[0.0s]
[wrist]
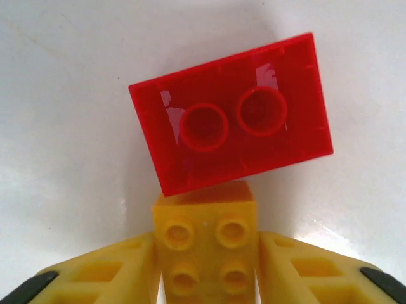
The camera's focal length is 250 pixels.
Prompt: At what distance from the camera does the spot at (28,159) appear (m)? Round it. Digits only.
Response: 0.09

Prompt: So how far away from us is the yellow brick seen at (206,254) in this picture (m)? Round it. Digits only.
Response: 0.08

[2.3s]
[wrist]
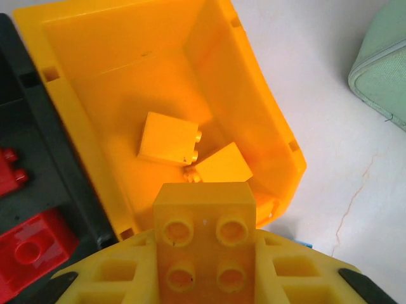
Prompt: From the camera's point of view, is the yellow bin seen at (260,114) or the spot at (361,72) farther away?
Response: spot at (361,72)

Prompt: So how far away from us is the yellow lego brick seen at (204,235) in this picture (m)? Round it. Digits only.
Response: 0.08

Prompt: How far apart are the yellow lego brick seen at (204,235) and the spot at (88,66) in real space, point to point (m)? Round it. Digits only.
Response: 0.16

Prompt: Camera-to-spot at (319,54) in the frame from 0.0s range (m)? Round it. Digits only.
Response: 0.08

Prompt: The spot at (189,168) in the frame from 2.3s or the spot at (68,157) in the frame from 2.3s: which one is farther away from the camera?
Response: spot at (189,168) in the frame from 2.3s

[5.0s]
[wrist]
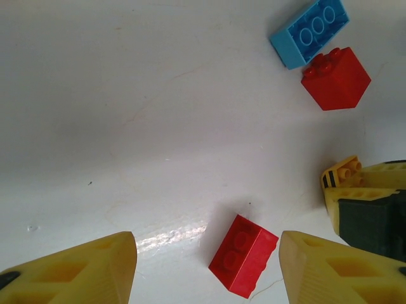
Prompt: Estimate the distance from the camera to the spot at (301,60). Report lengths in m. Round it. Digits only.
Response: 0.19

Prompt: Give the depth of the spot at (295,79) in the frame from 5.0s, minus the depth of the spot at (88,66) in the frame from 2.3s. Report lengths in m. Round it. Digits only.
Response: 0.03

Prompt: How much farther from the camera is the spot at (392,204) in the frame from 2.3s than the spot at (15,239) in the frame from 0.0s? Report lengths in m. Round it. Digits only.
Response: 0.19

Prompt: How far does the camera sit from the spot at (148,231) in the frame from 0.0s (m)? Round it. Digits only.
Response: 0.10

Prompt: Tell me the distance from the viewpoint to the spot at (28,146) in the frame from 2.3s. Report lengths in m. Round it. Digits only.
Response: 0.18

